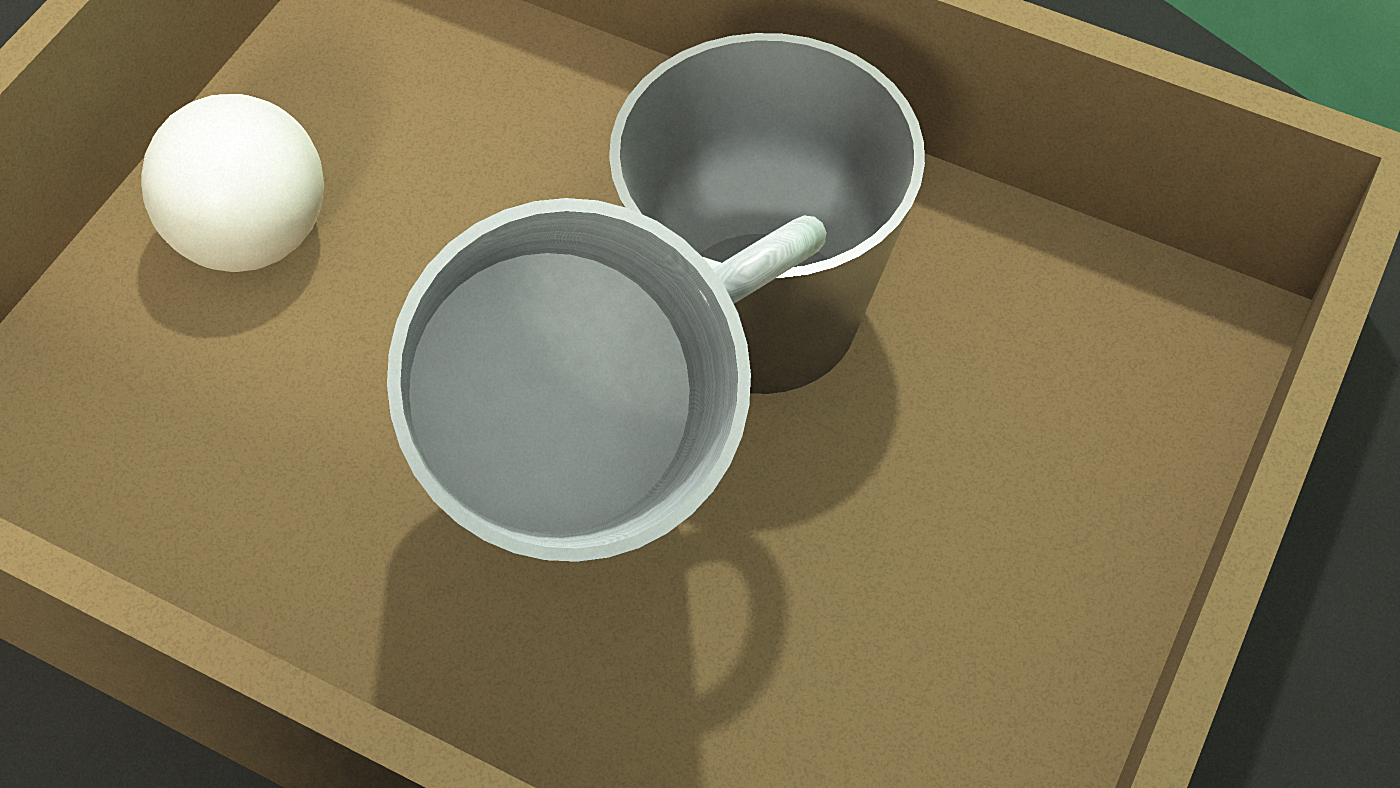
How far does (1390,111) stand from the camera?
1052 mm

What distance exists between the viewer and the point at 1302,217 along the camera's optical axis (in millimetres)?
552

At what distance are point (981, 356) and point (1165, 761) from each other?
178 mm

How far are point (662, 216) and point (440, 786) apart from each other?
0.207 metres

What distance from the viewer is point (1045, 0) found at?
655 millimetres

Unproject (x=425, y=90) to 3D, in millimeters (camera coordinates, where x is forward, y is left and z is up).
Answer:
(630, 97, 107)

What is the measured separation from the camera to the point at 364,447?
0.553 m

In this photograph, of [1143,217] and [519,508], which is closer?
[519,508]

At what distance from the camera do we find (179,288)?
0.586 m

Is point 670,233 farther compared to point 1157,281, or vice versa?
point 1157,281

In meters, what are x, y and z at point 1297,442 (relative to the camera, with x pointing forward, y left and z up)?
(0.468, -0.157, -0.013)

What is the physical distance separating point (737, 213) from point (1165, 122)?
0.138 metres

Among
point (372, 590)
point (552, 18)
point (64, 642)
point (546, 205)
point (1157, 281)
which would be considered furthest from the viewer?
point (552, 18)

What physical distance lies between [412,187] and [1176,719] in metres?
0.315

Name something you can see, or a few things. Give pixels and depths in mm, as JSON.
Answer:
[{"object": "ball", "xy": [232, 182], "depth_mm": 545}, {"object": "cup", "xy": [768, 166], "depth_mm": 568}]

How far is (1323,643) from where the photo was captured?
519 millimetres

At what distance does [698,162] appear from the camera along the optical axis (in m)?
0.559

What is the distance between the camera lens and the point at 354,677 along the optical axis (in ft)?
1.681
